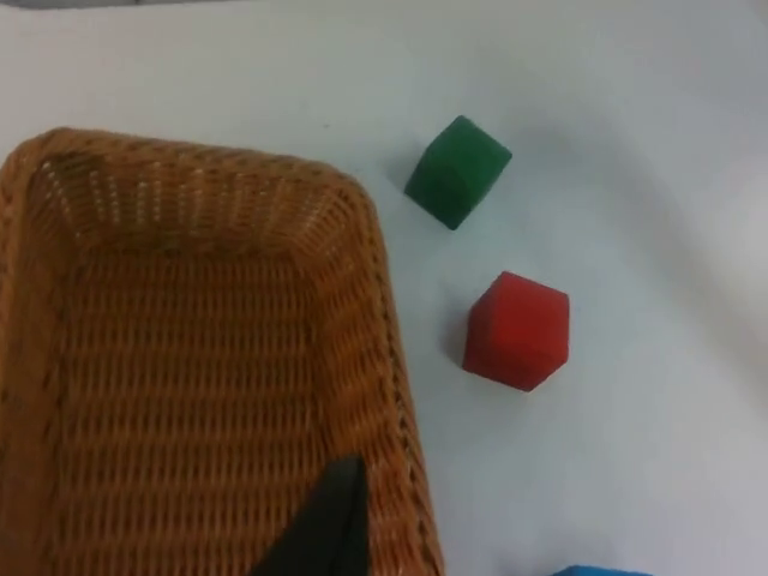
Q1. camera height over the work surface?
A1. 14.9 inches.

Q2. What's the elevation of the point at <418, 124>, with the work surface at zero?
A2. 0.0 inches.

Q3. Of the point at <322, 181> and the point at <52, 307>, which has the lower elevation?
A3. The point at <52, 307>.

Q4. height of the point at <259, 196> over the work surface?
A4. 1.9 inches.

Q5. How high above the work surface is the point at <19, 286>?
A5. 2.3 inches.

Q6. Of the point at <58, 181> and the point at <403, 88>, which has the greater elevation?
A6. The point at <58, 181>.

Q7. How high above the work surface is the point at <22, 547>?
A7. 1.1 inches.

